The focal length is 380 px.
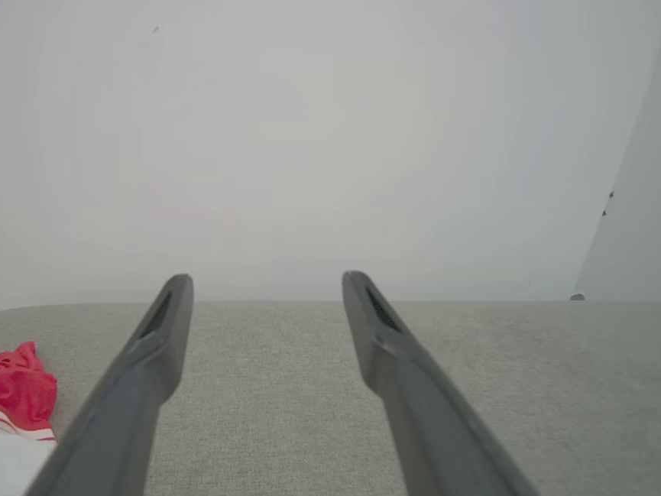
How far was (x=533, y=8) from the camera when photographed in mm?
571

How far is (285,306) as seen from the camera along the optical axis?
0.45m

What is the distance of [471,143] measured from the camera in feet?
2.07

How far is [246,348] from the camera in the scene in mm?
373

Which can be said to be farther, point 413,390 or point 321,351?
point 321,351

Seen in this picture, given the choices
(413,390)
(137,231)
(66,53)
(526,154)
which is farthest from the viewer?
(526,154)

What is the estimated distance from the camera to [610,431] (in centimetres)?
32.4

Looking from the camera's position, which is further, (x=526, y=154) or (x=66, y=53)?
(x=526, y=154)

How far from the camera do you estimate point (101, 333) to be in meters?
0.38

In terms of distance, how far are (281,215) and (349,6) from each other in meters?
0.31

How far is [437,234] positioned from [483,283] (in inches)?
5.97

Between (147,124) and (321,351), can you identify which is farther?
(147,124)

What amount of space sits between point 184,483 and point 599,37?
81.0 cm

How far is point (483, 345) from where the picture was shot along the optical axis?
16.14 inches

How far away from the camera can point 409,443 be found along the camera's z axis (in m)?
0.07

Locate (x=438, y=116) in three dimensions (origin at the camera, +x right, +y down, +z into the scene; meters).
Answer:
(0.167, -0.205, 0.597)

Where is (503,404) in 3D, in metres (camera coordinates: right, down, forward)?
(0.143, 0.130, 0.337)

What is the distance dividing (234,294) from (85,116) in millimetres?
354

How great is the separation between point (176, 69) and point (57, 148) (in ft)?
0.67

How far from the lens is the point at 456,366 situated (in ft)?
1.23

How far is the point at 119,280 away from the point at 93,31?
14.35 inches

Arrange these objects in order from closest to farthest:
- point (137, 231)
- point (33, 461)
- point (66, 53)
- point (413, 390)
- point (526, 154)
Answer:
point (413, 390), point (33, 461), point (66, 53), point (137, 231), point (526, 154)

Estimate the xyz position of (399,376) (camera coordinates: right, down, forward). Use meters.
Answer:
(0.013, 0.024, 0.073)
